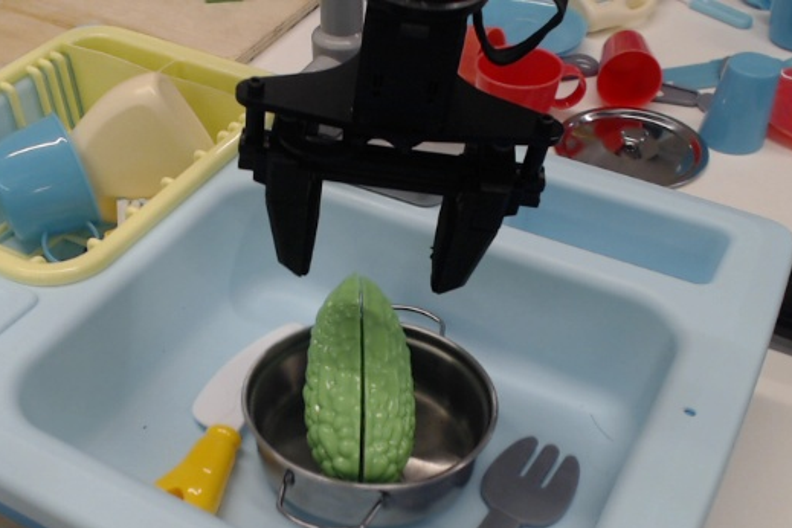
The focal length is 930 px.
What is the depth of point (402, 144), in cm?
28.4
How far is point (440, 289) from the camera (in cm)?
33.2
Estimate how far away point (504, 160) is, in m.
0.297
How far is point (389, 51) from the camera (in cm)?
26.3
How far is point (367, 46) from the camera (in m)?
0.264
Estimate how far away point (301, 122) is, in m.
0.299
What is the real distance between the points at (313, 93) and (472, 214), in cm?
6.4
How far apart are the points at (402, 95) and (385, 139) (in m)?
0.015
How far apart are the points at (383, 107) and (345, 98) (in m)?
0.019
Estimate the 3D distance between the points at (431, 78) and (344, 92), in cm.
3.5
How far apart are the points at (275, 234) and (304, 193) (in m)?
0.023
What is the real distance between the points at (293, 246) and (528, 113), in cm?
8.9
